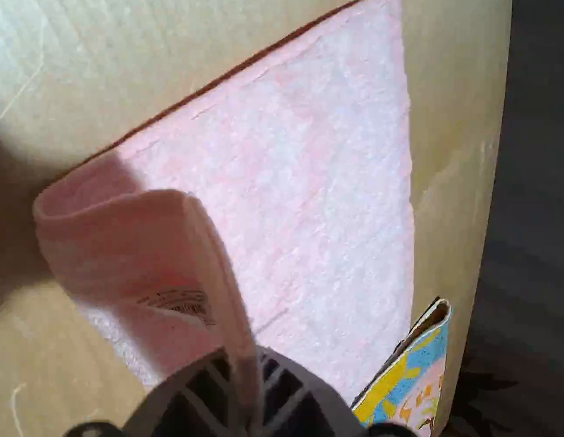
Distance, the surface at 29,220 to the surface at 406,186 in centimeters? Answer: 25.2
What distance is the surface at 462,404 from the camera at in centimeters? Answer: 135.8
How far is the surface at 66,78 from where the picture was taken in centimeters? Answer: 13.1
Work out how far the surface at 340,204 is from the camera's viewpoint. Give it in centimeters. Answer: 26.0
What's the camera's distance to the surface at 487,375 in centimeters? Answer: 137.1
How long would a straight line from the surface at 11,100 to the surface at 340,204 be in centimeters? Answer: 18.4
